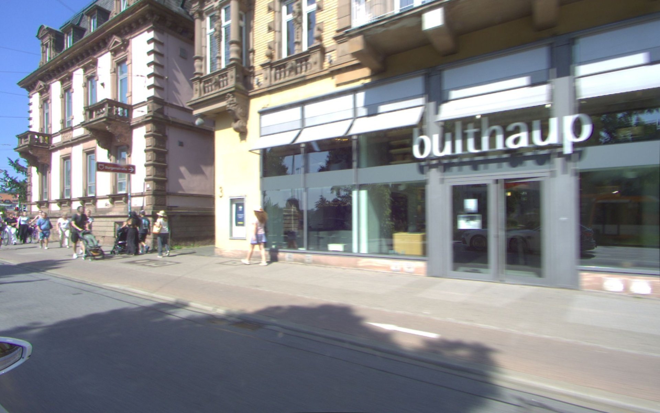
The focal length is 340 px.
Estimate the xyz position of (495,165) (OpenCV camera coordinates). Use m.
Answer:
(3.53, -0.97, 7.21)

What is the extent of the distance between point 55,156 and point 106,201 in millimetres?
7296

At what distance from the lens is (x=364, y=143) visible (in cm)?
916

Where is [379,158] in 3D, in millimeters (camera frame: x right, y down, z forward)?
(1411, -1523, 9763)

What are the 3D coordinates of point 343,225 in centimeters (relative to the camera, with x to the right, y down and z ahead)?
(61, 58, 1573)

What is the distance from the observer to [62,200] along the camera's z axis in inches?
791

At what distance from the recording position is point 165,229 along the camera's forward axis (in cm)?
1215

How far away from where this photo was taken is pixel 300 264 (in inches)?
391

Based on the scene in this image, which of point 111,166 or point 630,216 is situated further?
point 111,166

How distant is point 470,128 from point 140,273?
8771mm

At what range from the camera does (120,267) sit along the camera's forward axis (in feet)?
32.0

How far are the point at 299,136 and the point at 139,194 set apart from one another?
9751 mm

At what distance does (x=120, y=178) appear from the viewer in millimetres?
16766

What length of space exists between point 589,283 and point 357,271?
4.75 meters

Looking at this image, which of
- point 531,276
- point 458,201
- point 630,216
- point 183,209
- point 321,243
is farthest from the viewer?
point 183,209

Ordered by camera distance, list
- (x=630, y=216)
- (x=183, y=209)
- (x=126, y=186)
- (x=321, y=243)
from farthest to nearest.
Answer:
(x=126, y=186), (x=183, y=209), (x=321, y=243), (x=630, y=216)

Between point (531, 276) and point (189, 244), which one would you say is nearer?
point (531, 276)

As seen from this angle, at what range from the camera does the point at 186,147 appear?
16.2 m

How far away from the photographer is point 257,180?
11.2 metres

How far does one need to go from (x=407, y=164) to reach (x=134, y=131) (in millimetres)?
13354

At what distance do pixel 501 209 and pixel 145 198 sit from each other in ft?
47.6

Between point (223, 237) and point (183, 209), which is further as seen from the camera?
point (183, 209)

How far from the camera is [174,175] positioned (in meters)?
15.6
